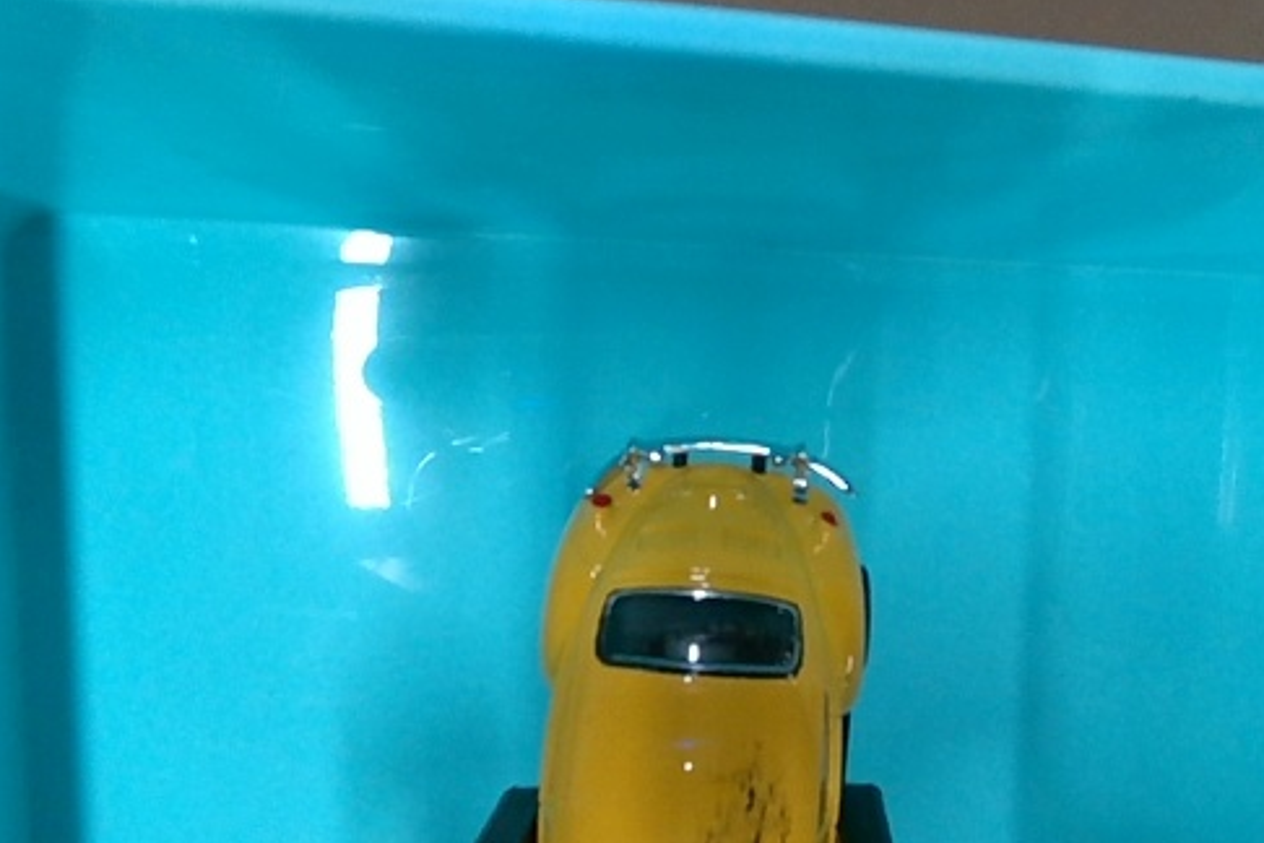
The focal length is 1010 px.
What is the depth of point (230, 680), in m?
0.181
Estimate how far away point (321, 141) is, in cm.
12.5
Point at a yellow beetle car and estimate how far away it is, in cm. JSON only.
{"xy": [708, 584], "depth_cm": 14.3}
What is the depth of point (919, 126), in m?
0.112
